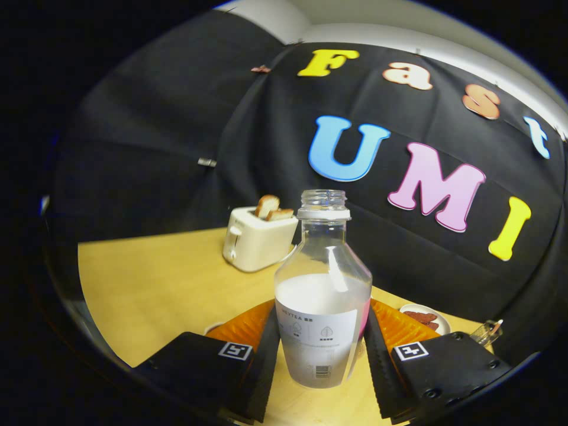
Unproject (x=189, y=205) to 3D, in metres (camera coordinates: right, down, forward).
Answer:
(-0.560, -0.054, 1.046)

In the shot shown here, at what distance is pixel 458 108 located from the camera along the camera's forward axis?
442mm

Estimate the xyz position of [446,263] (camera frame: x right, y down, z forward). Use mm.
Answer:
(607, 223, 523)

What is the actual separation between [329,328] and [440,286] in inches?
30.76

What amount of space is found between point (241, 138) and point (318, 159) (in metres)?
0.491

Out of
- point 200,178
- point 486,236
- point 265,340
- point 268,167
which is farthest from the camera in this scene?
point 200,178

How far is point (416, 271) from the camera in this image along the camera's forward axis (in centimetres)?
59.1

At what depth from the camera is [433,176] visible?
1.793ft

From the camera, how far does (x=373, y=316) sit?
0.099m

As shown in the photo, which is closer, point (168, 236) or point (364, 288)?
point (364, 288)

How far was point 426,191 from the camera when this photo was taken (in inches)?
22.22

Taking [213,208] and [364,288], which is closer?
[364,288]

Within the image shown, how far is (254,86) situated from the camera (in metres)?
0.944

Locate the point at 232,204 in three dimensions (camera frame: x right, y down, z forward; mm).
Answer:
(-287, -55, 1054)

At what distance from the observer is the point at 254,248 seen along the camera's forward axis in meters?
0.507

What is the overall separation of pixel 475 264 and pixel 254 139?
1.255m

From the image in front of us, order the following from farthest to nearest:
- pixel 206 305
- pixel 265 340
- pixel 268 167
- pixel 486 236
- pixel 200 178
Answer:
1. pixel 200 178
2. pixel 268 167
3. pixel 486 236
4. pixel 206 305
5. pixel 265 340

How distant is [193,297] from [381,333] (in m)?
0.418

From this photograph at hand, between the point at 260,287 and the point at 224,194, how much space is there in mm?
748

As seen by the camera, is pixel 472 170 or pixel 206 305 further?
pixel 472 170

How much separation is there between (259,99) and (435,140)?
0.964 metres

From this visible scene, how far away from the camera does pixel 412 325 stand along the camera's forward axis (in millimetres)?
76

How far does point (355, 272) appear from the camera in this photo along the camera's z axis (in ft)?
0.324
